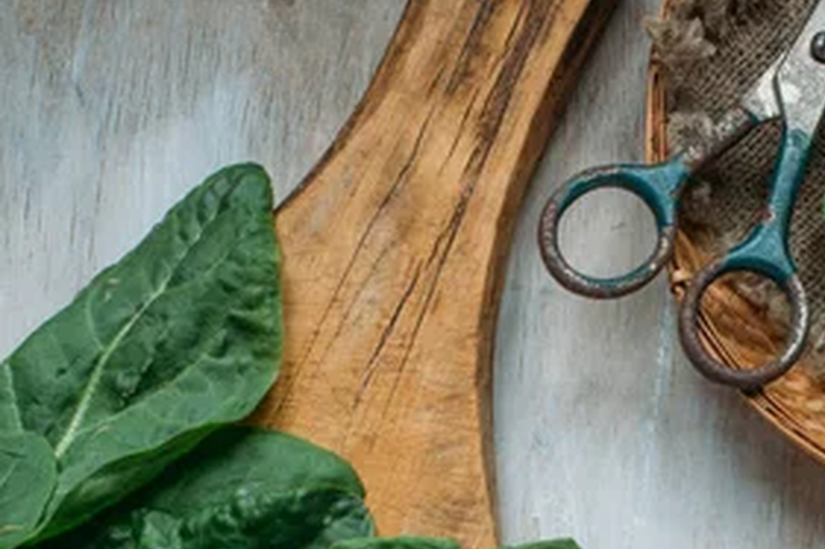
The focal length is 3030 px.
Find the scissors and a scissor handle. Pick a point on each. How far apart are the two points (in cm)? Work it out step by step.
Scissors: pixel (785, 104), depth ≈ 94.2 cm
Scissor handle: pixel (758, 265), depth ≈ 94.0 cm
Gap across the image ≈ 5.1 cm
Depth gap = 94.2 - 94.0 = 0.2 cm
Distance = √(gap across the image² + depth gap²) = √(5.1² + 0.2²) = 5.1 cm
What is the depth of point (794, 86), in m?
0.942
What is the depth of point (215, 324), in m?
0.946
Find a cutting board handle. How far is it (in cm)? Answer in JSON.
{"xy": [438, 201], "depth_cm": 97.9}
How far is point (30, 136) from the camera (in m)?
1.031
